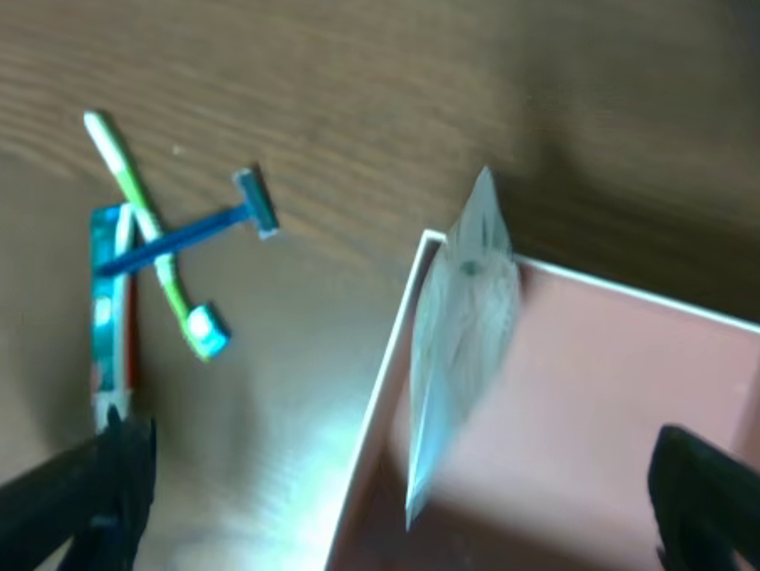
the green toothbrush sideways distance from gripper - 4.9 inches left.
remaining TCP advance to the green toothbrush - 8.8 inches.
